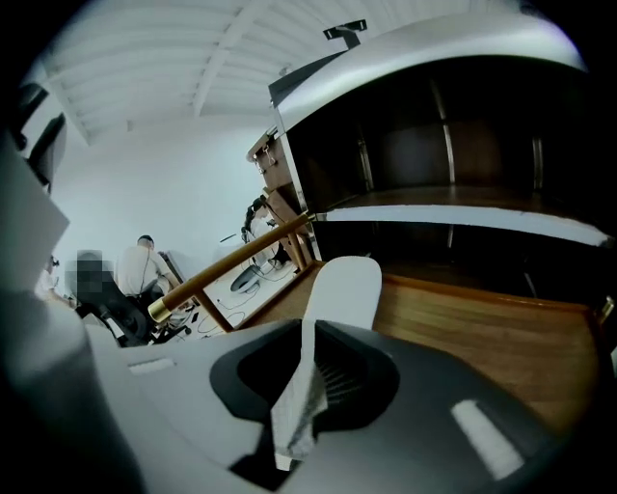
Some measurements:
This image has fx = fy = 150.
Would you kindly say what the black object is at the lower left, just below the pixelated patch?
It appears to be a black office chair.
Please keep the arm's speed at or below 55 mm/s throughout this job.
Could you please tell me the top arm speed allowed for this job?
The top arm speed allowed is 55 mm/s.
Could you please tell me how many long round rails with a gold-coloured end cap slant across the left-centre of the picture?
Just one.
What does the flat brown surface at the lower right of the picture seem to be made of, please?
Wood, or a wood-look board.
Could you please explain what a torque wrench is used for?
A torque wrench is used to tighten a nut or bolt to a chosen torque.
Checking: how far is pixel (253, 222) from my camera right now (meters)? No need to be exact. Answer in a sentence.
The camera's distance to pixel (253, 222) comes out to 1.6 m.
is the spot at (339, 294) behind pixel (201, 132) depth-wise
No.
